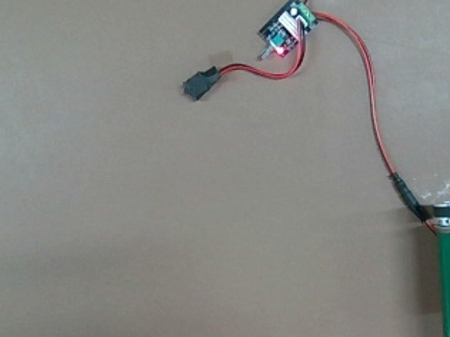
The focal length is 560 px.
What's the biggest dimension of the small circuit board at (295, 22), in m? Digits only.
Answer:
0.064
Ignore everything else; how wide is the small circuit board at (295, 22), in m? Digits only.
Answer:
0.036
